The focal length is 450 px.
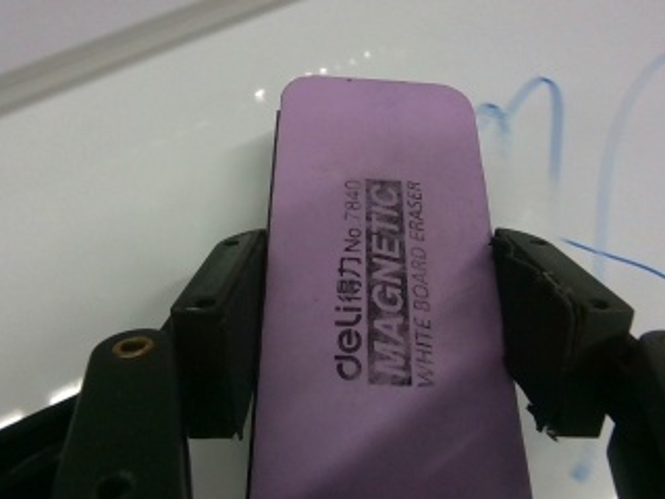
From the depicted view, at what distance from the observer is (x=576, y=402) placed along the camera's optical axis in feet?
0.23

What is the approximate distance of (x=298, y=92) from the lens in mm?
105

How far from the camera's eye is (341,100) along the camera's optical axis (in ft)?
0.34

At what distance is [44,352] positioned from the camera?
0.12 m

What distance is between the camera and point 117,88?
0.513ft

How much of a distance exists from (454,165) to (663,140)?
4.00 inches

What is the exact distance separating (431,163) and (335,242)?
0.095 feet

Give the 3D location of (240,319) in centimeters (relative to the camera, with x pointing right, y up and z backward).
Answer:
(-1.5, -1.1, -7.4)

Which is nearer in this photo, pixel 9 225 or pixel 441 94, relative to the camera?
pixel 441 94

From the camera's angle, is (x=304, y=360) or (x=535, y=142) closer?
(x=304, y=360)

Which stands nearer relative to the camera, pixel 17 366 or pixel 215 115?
pixel 17 366

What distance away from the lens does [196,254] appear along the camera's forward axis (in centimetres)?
13.1

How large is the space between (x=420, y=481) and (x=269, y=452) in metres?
0.03

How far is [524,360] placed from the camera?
7.8 centimetres

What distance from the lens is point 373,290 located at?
86 millimetres

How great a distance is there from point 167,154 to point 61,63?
0.193 feet

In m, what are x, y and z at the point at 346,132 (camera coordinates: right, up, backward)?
(0.003, 0.026, -0.101)

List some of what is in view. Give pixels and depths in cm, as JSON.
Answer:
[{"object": "purple magnetic whiteboard eraser", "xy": [375, 271], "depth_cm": 8.7}]
